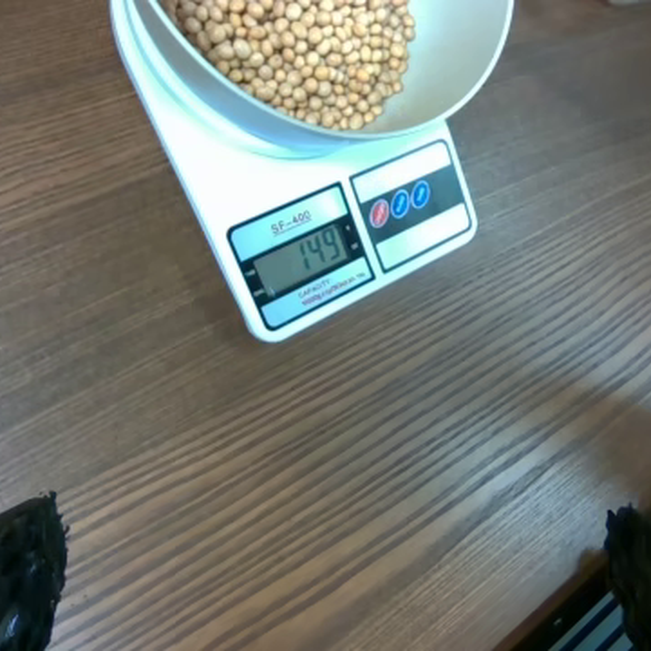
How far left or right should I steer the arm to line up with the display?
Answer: Left by 1.8 centimetres.
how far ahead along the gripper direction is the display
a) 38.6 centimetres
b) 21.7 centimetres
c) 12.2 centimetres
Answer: b
